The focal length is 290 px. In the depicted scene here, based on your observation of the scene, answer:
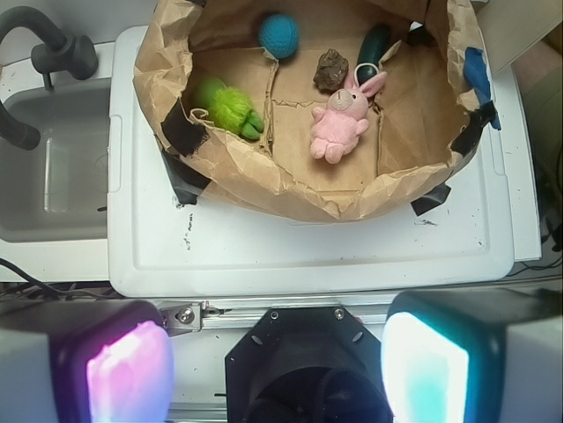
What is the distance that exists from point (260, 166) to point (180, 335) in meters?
0.20

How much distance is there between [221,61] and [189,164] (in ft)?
0.57

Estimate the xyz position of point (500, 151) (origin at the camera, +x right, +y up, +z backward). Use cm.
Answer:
(24.4, 6.8, -28.6)

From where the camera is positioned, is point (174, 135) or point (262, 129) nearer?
point (174, 135)

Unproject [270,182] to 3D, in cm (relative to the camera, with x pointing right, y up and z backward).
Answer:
(0.1, 2.0, -17.3)

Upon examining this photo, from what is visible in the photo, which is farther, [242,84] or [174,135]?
[242,84]

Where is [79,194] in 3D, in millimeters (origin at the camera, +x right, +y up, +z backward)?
(-250, 29, -375)

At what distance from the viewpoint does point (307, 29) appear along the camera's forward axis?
29.8 cm

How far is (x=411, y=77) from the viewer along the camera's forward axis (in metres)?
0.29

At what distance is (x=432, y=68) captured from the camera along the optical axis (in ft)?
0.93

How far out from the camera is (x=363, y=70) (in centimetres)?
27.5

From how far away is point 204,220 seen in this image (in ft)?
0.95

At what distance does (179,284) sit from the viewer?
0.28m

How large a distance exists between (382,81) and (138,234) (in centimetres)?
28.3

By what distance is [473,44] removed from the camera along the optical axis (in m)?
0.19

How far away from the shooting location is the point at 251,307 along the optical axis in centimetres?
28.2

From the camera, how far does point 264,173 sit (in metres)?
0.17

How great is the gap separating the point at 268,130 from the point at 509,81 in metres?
0.27

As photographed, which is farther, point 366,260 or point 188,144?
point 366,260

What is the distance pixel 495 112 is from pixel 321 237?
169 millimetres

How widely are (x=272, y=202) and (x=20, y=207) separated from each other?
368 millimetres
